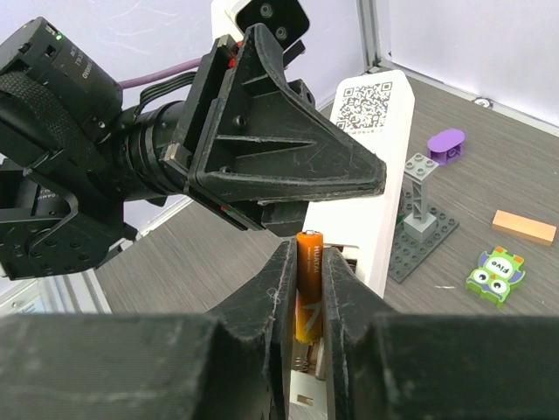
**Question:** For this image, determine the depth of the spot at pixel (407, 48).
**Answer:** Looks like 78.5 centimetres.

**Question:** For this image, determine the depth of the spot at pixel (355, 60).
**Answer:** Looks like 85.1 centimetres.

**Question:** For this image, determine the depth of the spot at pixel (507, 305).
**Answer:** Looks like 43.3 centimetres.

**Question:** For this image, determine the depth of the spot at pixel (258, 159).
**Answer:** Looks like 18.2 centimetres.

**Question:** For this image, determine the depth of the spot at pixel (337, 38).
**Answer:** Looks like 79.3 centimetres.

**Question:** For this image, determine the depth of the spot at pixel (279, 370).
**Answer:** Looks like 8.4 centimetres.

